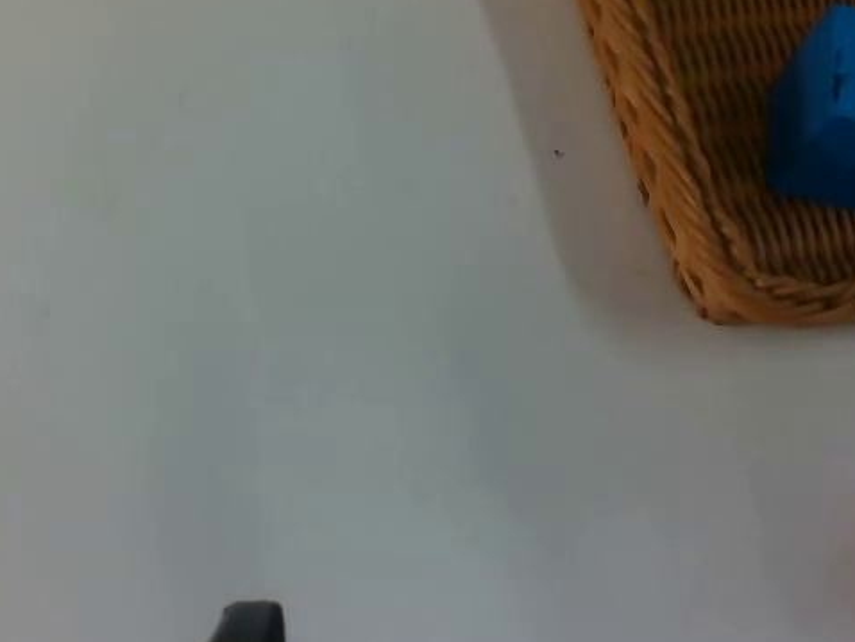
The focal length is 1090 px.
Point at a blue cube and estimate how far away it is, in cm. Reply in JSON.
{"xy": [825, 111], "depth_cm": 38.4}
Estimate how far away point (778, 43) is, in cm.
45.6
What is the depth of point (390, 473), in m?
0.39
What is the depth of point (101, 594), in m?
0.36
